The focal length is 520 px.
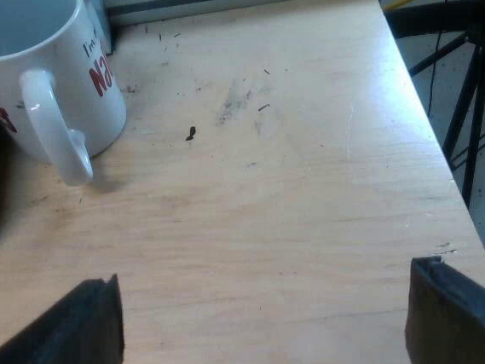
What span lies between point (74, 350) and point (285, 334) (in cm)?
20.6

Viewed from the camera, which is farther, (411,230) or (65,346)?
(411,230)

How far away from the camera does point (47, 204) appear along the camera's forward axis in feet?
1.14

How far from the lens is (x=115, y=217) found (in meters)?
0.34

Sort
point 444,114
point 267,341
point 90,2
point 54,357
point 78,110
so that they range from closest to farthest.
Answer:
point 54,357
point 267,341
point 78,110
point 90,2
point 444,114

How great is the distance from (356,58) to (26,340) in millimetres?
361

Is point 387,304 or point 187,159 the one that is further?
point 187,159

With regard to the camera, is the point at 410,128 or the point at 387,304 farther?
the point at 410,128

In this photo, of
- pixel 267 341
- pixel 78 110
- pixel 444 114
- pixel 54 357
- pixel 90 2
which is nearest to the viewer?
pixel 54 357

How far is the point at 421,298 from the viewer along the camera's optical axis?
10.1 cm

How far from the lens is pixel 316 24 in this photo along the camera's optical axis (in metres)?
0.43

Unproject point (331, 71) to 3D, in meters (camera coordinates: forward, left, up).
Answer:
(0.395, -0.068, 0.084)

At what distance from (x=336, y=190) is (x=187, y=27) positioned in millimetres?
202

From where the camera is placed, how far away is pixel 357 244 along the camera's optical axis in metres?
0.31

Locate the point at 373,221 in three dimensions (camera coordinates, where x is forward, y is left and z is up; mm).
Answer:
(316, -80, -24)

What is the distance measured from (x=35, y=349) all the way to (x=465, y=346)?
0.223 ft

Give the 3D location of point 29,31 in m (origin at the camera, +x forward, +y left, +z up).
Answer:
(0.356, 0.143, 0.101)

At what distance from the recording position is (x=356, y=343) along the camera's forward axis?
27.3 cm

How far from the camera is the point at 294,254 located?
30.7 centimetres

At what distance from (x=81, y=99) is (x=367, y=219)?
0.633ft

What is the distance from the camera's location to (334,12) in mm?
435

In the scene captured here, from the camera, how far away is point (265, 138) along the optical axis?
36.3cm

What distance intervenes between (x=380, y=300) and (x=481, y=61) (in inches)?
28.63
